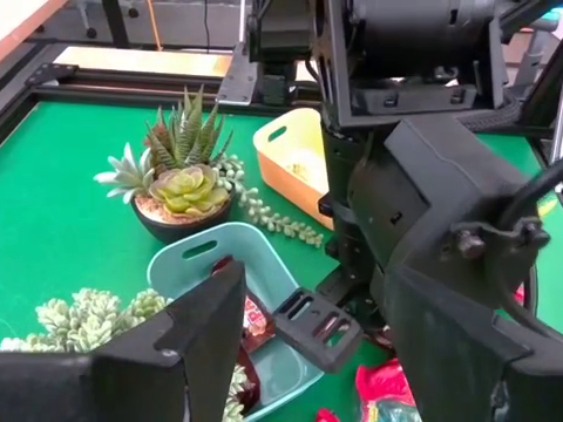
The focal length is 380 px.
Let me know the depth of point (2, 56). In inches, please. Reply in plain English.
About 25.5 inches.
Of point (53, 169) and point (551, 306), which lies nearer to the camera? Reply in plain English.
The nearer one is point (551, 306).
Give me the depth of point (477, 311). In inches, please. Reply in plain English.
Roughly 3.0 inches from the viewpoint.
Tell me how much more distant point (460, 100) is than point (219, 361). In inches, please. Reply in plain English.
I'd say 3.7 inches.
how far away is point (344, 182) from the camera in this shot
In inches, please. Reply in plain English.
8.2 inches from the camera.
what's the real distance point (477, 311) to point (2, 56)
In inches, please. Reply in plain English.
Around 32.7 inches.
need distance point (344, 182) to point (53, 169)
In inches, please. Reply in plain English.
My estimate is 16.2 inches.
